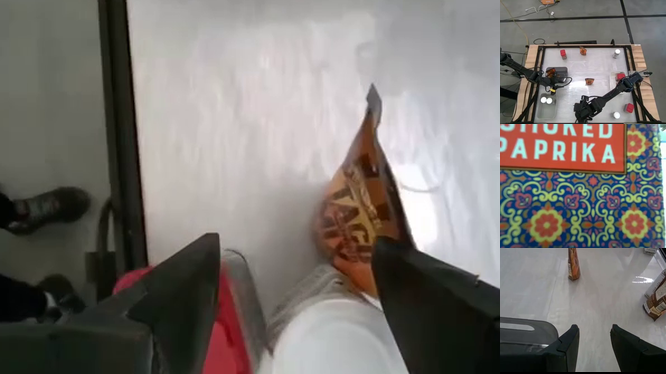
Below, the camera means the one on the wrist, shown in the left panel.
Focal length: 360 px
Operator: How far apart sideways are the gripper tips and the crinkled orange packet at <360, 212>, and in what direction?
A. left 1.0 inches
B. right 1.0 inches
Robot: B.
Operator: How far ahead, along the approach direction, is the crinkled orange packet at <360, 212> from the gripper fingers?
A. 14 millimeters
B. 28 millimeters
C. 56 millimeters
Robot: B.
